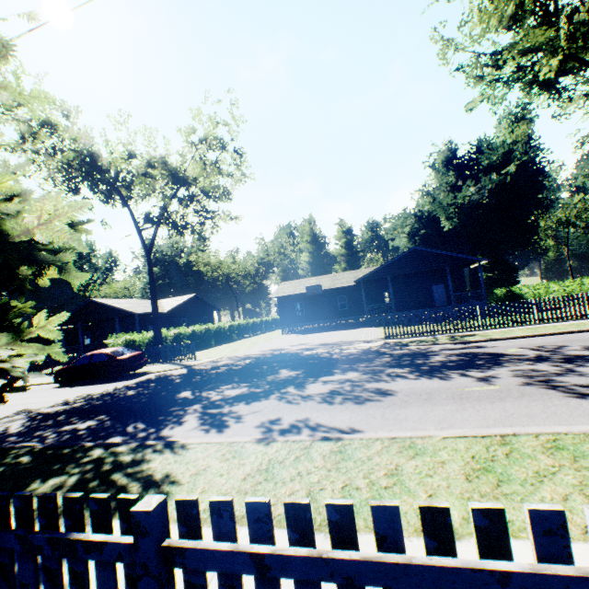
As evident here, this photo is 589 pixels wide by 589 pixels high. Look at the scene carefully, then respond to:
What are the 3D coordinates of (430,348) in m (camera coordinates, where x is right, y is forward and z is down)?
(5.58, 12.10, 2.21)

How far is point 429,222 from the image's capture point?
43.3 m

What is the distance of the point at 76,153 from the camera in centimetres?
2106

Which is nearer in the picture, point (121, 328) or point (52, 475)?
point (52, 475)

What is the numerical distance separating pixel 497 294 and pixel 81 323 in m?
46.7

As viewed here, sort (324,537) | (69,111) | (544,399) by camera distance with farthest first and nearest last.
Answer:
(69,111) > (544,399) > (324,537)

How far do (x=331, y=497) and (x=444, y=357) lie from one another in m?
8.23

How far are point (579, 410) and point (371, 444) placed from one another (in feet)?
11.5

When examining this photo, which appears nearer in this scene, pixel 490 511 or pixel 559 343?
pixel 490 511

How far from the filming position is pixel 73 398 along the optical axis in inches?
466

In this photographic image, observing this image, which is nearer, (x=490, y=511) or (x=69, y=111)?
(x=490, y=511)

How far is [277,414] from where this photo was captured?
21.6 feet

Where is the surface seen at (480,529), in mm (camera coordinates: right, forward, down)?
(729, 1152, 920)

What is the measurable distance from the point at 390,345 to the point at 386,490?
11.5m

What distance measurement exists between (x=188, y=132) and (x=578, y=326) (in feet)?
95.5

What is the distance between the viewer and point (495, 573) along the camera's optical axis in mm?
1100

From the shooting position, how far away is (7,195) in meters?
3.87

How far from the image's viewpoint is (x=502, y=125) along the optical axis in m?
33.8

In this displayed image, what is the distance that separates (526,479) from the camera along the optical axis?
309 centimetres

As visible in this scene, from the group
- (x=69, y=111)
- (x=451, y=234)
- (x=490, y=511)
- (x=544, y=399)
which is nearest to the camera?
(x=490, y=511)

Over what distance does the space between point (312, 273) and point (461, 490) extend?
65.0 meters

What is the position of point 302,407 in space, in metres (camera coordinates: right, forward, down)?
(0.18, 6.84, 2.62)

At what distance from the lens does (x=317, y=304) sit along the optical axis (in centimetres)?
3384
